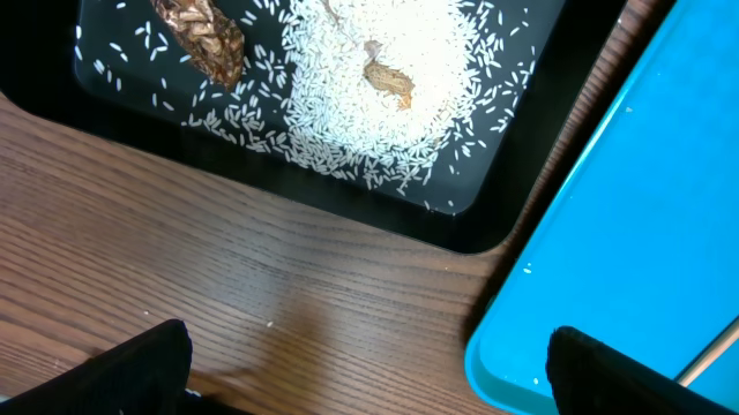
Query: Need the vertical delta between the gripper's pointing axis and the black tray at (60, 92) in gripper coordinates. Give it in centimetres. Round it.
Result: 4 up
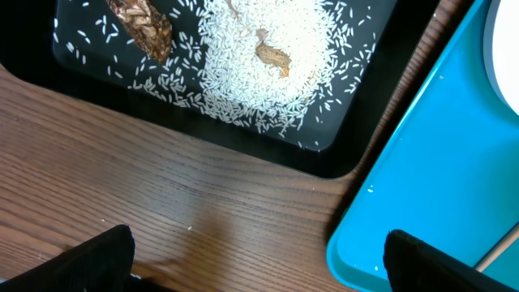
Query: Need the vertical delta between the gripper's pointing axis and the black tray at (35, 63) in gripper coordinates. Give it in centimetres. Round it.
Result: 4 up
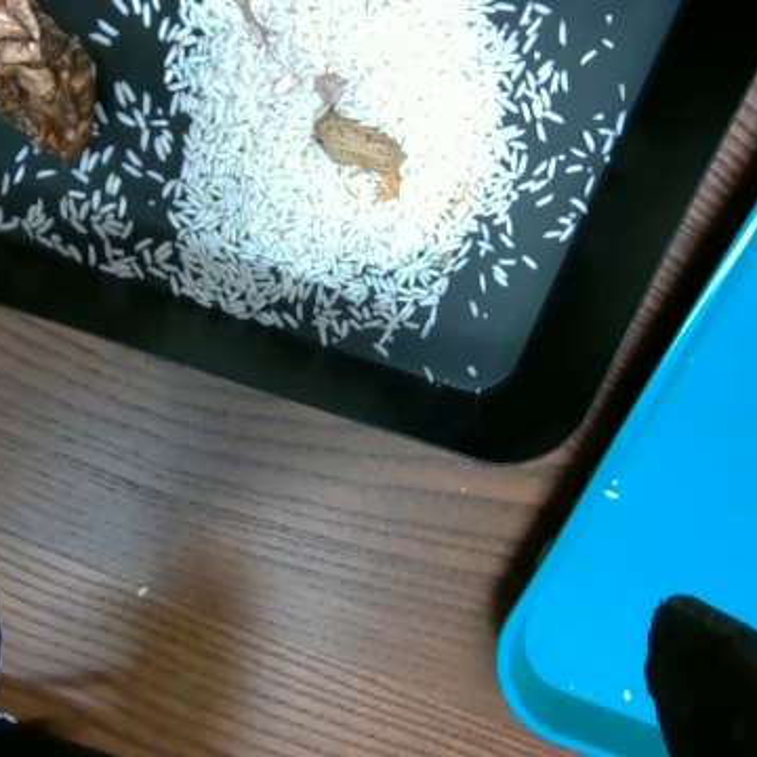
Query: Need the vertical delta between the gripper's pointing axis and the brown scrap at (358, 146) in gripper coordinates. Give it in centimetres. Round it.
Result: 5 up
